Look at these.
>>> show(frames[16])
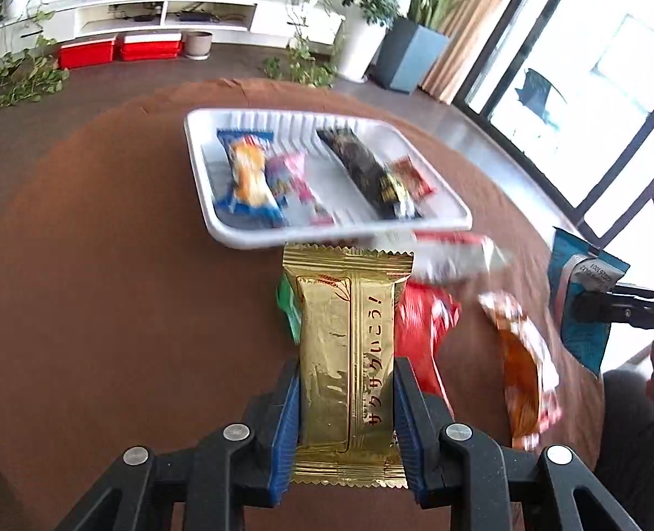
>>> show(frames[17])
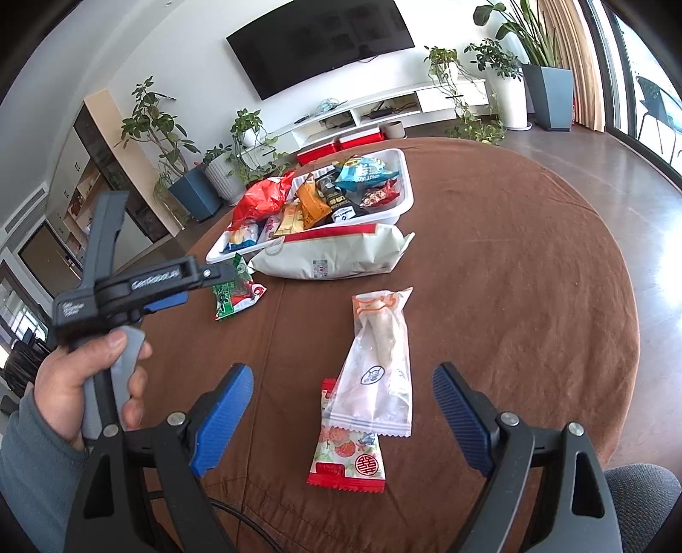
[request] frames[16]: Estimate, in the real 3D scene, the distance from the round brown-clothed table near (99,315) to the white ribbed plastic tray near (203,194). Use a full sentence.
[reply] The real-world distance between the round brown-clothed table near (99,315) and the white ribbed plastic tray near (203,194) is approximately 12.4cm.
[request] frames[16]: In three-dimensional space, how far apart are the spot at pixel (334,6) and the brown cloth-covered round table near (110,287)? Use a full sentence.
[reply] The real-world distance between the spot at pixel (334,6) and the brown cloth-covered round table near (110,287) is approximately 221.5cm.
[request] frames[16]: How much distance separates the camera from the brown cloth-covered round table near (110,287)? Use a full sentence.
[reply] In camera coordinates, the brown cloth-covered round table near (110,287) has a depth of 22.1cm.
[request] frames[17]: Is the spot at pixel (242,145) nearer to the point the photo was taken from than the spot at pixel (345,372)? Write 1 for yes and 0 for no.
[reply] 0
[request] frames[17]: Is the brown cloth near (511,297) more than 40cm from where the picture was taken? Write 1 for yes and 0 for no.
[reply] 0
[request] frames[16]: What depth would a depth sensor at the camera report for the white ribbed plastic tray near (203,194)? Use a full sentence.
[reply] The picture puts the white ribbed plastic tray near (203,194) at a depth of 25.6cm.
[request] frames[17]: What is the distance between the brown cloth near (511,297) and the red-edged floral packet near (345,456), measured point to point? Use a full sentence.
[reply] The segment joining the brown cloth near (511,297) and the red-edged floral packet near (345,456) has a length of 15.1cm.
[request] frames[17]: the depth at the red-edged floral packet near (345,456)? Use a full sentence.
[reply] The distance from the camera to the red-edged floral packet near (345,456) is 12.4cm.
